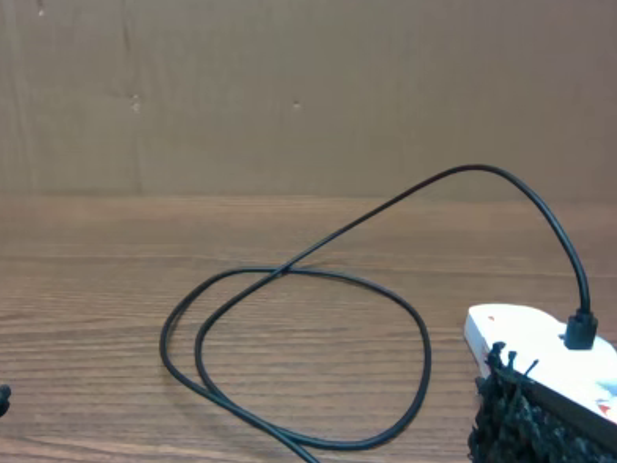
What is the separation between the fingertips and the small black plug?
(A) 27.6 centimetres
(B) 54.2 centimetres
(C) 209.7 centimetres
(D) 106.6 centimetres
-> A
